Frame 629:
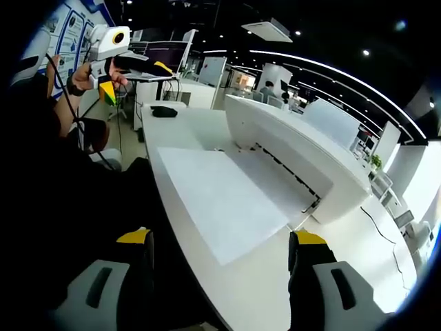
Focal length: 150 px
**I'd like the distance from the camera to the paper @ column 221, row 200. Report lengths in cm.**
20.5cm

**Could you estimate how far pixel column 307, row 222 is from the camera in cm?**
25.4cm

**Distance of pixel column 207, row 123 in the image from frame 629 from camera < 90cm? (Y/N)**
Y

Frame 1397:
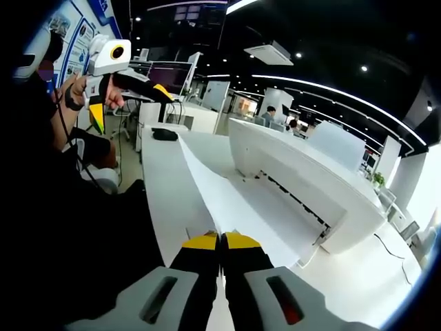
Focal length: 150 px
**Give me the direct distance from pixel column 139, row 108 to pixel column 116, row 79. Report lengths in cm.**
178.3cm

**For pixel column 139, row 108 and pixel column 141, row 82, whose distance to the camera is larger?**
Pixel column 139, row 108

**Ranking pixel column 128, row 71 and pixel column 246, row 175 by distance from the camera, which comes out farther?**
Pixel column 246, row 175

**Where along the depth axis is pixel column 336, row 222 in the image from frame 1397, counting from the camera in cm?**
19.5cm

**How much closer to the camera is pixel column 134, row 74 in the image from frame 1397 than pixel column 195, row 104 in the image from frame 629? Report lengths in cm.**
186.1cm

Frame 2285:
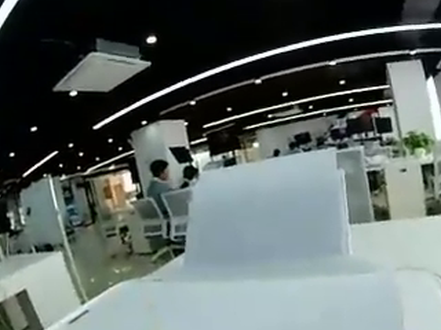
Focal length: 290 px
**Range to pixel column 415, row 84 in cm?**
442.0cm

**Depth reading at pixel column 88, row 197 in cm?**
493.3cm

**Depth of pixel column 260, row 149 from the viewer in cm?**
530.8cm

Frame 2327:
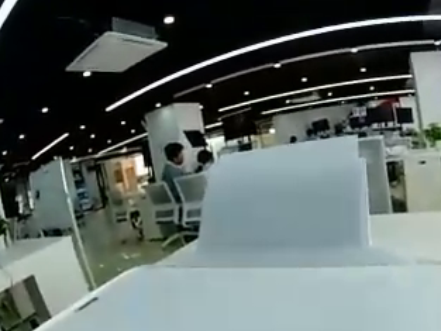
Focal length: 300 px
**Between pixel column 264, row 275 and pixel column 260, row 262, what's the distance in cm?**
3.2cm

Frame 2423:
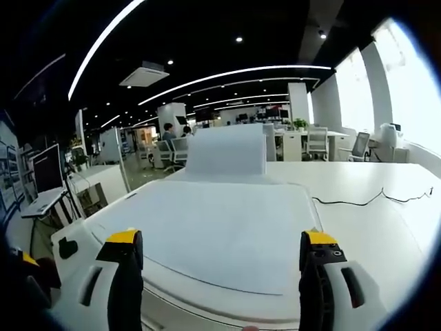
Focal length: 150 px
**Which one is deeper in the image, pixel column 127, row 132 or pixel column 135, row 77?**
Pixel column 127, row 132

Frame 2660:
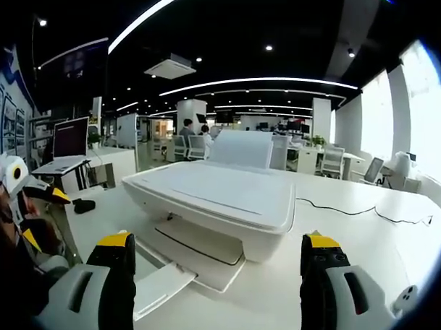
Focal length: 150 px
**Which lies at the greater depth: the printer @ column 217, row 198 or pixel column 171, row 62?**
Pixel column 171, row 62

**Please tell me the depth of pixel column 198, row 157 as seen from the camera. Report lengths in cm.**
339.6cm

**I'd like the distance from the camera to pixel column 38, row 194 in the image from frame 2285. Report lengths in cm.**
245.0cm

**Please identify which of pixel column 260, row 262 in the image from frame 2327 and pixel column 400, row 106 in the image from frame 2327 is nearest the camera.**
Pixel column 260, row 262 in the image from frame 2327

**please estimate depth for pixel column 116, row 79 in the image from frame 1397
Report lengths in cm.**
18.2cm

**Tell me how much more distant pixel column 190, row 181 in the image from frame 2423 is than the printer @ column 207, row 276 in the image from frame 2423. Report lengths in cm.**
25.4cm

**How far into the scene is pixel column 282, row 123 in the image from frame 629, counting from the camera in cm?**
25.0cm

